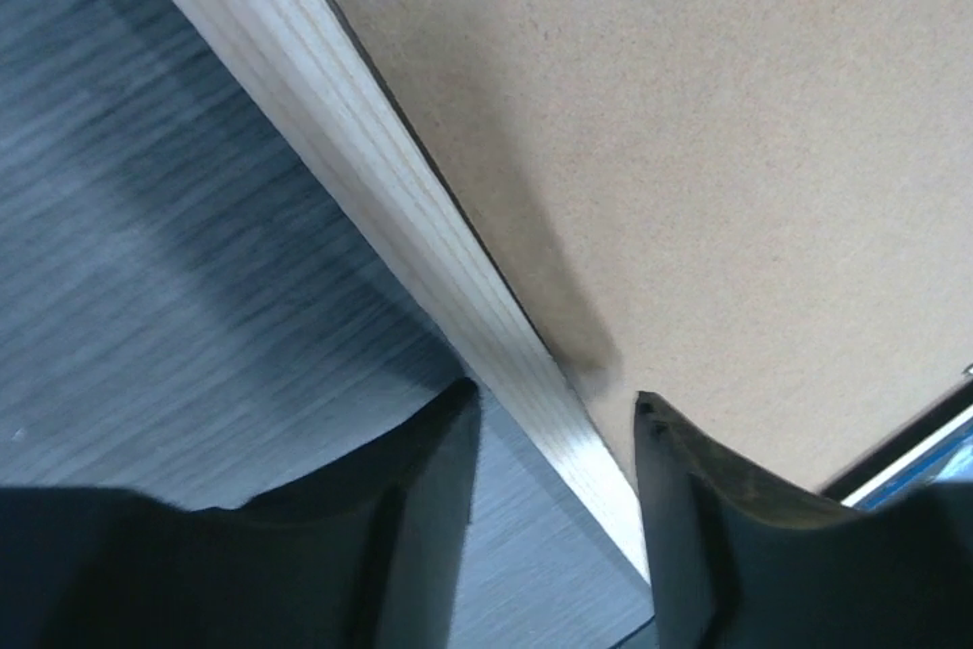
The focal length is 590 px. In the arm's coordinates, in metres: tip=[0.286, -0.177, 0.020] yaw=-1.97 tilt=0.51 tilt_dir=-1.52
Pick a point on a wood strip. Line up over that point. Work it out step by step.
Wood strip: at (281, 43)
Going straight down, the gripper lands at: (549, 397)
Gap right in the picture ≈ -0.041 m
Gap up in the picture ≈ 0.088 m
Picture right, in the arm's axes = (cos(yaw), sin(yaw)) = (cos(-1.97), sin(-1.97)) = (-0.389, -0.921)
Picture up, in the arm's axes = (-sin(yaw), cos(yaw)) = (0.921, -0.389)
Move = gap right * picture right + gap up * picture up = -0.041 * (-0.389, -0.921) + 0.088 * (0.921, -0.389) = (0.097, 0.004) m
Target = tip + move = (0.286, -0.177) + (0.097, 0.004) = (0.383, -0.173) m
Length of the move = sqrt(0.097^2 + 0.004^2) = 0.097 m
Lined up before the move (within 0.02 m)? 0.097 >= 0.02, so no
